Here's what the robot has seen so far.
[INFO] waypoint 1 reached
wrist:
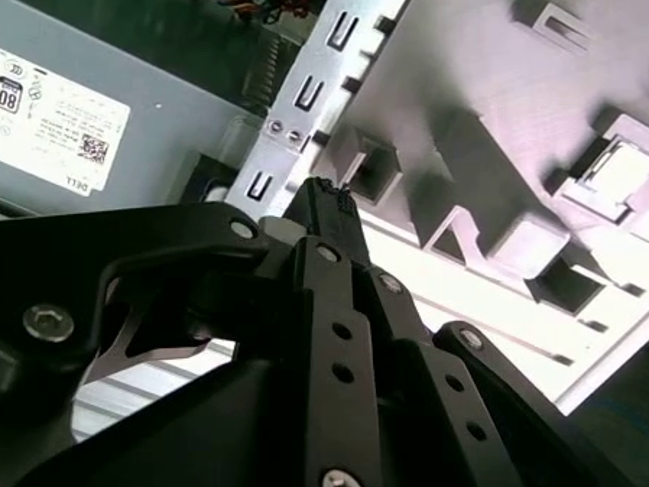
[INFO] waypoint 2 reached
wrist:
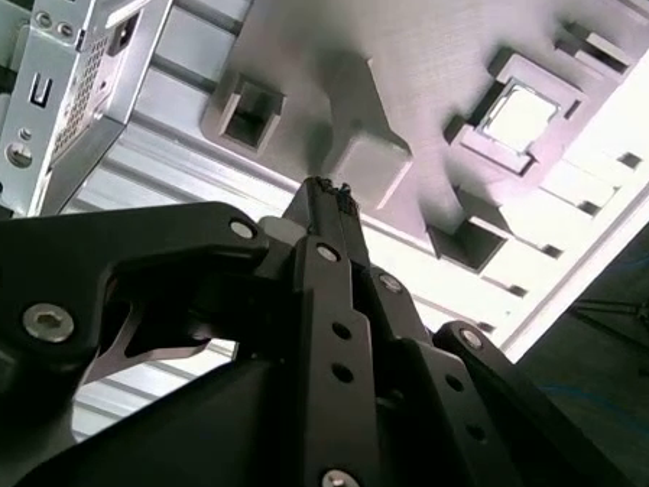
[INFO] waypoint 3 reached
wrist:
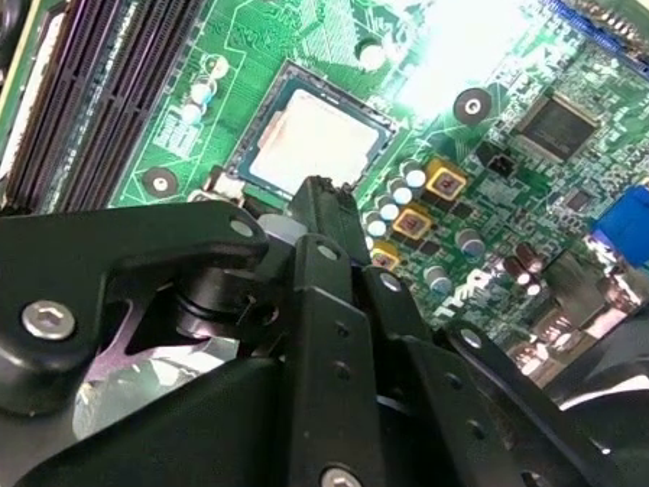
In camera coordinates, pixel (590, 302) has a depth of 20 cm.
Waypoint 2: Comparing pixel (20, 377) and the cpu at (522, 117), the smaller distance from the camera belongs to pixel (20, 377).
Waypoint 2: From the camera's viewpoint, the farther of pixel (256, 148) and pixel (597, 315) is pixel (597, 315).
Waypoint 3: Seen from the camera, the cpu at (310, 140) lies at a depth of 18 cm.
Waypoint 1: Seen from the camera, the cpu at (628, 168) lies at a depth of 38 cm.
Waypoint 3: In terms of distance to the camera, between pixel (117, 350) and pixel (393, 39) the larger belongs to pixel (393, 39).
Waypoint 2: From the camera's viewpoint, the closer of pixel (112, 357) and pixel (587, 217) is pixel (112, 357).
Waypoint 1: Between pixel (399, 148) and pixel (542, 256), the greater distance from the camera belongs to pixel (399, 148).
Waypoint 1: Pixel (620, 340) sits 48 cm from the camera.
